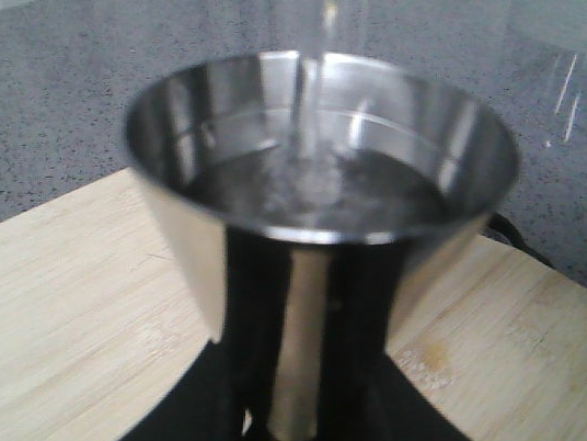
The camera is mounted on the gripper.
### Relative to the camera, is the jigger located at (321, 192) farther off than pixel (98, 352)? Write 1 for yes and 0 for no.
0

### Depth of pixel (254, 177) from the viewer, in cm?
It's about 9.8 cm away.

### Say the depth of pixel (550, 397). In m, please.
Looks like 0.199 m.

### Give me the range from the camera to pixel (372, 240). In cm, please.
The depth is 5.5 cm.

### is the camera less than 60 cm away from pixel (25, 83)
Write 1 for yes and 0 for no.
1

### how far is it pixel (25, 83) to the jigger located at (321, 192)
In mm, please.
It's about 384 mm.

